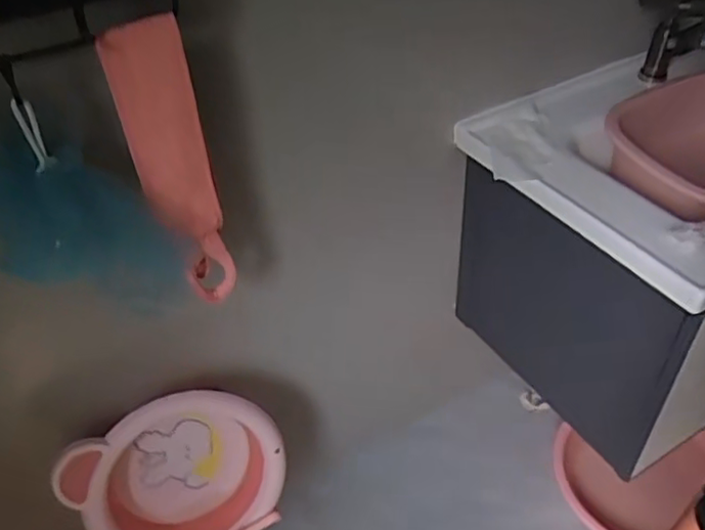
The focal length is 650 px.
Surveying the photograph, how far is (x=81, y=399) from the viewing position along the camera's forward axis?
1.226m

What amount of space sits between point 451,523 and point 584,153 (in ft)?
2.826

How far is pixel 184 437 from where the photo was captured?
1.102 meters

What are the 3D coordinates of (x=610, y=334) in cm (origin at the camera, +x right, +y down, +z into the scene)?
(39.7, 10.6, 100.9)

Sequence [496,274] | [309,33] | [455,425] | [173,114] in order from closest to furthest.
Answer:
[173,114]
[309,33]
[496,274]
[455,425]

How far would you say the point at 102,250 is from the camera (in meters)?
0.753

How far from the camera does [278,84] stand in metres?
1.197

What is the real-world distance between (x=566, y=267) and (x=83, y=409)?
0.917 m

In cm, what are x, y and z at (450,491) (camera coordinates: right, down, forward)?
(22.4, 51.6, 148.9)

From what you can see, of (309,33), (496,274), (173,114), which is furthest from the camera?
(496,274)

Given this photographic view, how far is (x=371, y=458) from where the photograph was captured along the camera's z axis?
146.1 cm

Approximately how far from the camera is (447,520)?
4.772ft

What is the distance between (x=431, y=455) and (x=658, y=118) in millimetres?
861

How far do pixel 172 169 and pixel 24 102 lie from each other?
16.1 cm

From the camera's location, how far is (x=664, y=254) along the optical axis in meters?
0.850

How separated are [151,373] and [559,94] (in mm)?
920

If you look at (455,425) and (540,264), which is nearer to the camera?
(540,264)

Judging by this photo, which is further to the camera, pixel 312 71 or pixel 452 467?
pixel 452 467

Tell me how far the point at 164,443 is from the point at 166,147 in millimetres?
595

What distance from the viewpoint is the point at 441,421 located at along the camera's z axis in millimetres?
1546

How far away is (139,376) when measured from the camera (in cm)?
123.4

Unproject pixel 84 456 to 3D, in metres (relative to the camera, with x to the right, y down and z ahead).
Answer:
(-0.389, 0.278, 0.941)

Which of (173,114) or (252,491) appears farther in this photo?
(252,491)
